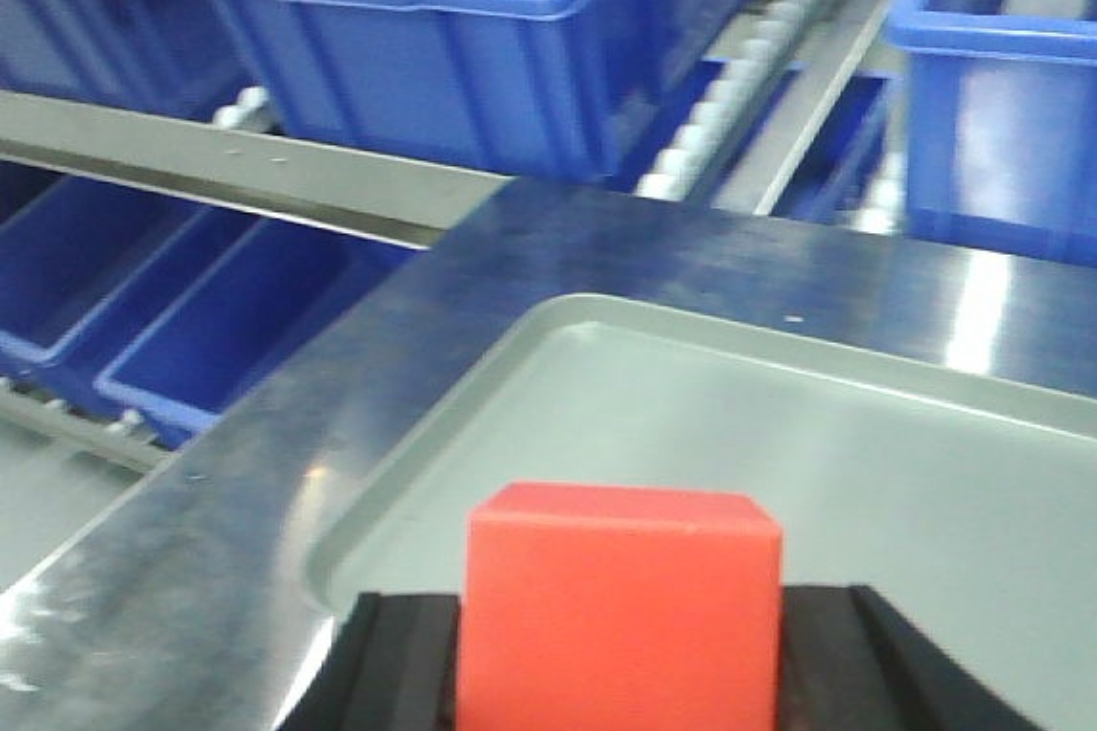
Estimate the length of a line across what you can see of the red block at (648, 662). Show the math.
Physical size ~ 3.4 cm
Edge pixels: (458, 653), (778, 669)
Apparent size = sqrt((778 - 458)**2 + (669 - 653)**2) = 320 px
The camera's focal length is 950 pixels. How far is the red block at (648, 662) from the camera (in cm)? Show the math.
Depth = focal length * physical size / apparent size = 950 * 3.4 / 320 = 10.1 cm
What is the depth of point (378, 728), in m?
0.090
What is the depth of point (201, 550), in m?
0.451
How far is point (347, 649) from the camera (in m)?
0.102
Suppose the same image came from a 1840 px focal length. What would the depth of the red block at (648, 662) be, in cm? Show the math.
Depth = focal length * physical size / apparent size = 1840 * 3.4 / 320 = 19.6 cm
